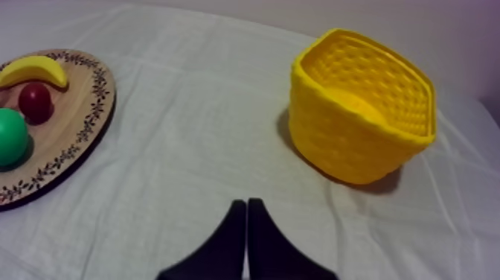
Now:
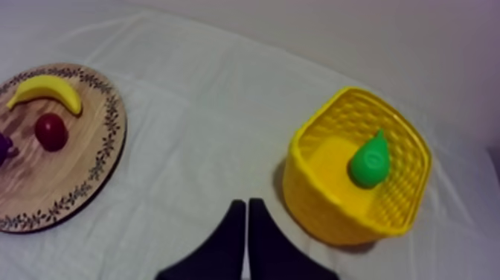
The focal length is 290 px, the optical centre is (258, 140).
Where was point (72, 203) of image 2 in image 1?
[58, 167]
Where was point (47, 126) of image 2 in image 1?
[32, 95]
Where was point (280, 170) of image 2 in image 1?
[284, 118]
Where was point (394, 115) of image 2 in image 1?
[386, 53]
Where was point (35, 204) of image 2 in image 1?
[16, 176]
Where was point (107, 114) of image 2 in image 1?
[95, 83]
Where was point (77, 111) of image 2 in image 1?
[63, 84]
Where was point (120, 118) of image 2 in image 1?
[109, 84]
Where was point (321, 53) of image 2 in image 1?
[302, 23]
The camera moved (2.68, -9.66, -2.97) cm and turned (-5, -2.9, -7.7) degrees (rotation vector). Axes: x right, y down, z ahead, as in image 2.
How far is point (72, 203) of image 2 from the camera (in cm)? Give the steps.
In image 1: (58, 167)
Lens distortion: too large to triangulate
Depth ≈ 28.8 cm
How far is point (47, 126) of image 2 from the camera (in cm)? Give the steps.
In image 1: (32, 95)
Lens distortion: too large to triangulate
Depth ≈ 30.5 cm
